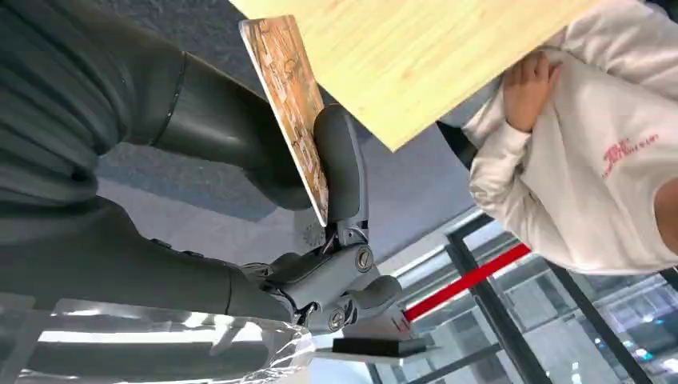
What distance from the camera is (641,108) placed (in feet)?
1.780

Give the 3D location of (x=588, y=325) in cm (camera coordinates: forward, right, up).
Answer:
(275.6, 200.6, -105.2)

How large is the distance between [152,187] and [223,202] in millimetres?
376

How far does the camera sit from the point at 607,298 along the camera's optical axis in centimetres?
276.7

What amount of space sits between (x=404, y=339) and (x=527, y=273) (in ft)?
8.441

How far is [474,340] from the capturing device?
127.70 inches

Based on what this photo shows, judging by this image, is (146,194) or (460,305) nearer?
(146,194)

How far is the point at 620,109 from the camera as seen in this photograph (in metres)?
0.561

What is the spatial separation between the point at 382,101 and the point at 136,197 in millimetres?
1485

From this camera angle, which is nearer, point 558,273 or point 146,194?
point 146,194

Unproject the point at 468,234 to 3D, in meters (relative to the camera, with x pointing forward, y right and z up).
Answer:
(3.552, 1.321, -0.406)

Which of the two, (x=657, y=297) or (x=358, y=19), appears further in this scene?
(x=657, y=297)

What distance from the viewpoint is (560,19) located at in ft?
1.661

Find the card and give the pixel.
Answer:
(292, 113)

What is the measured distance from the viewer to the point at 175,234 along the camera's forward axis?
1.939 m

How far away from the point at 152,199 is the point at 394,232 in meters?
2.121

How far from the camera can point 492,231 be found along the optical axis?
3.595 metres

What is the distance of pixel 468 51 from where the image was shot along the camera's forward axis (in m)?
0.493
